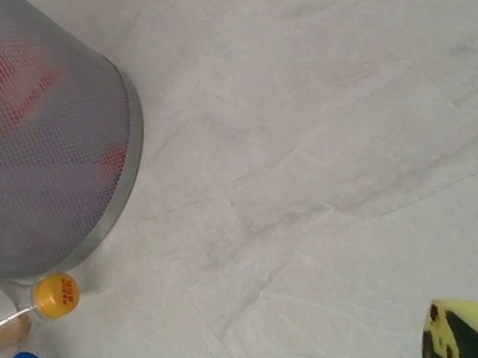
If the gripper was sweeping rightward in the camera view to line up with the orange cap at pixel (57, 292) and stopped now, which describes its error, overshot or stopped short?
overshot

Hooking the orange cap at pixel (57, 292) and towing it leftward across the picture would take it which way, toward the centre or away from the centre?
away from the centre

